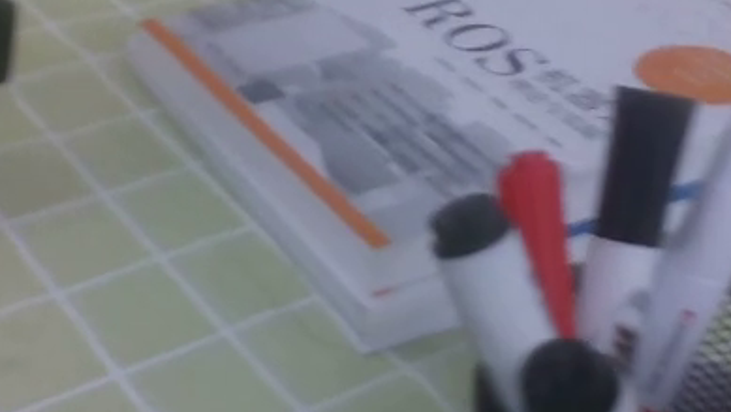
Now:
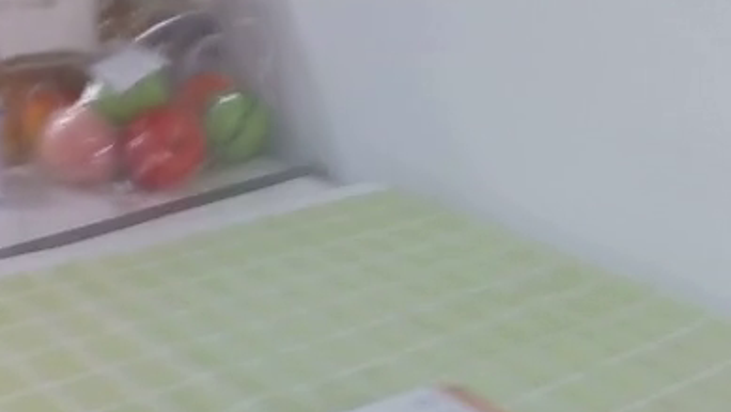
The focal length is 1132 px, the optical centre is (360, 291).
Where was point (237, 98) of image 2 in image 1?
out of view
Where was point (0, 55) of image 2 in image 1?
out of view
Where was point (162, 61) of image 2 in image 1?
out of view
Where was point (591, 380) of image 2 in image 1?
out of view
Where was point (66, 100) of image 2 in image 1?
out of view
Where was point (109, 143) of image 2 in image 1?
out of view
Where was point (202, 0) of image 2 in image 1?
out of view
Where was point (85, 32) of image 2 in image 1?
out of view
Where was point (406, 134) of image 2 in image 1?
out of view
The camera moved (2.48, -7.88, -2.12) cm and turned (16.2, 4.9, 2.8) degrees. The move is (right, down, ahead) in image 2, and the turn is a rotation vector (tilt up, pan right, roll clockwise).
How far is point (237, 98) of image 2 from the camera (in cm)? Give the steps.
Match in image 1: out of view, so can't triangulate
Estimated depth ≈ 121.1 cm
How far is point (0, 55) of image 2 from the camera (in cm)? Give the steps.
Match in image 1: out of view, so can't triangulate
Estimated depth ≈ 112.1 cm
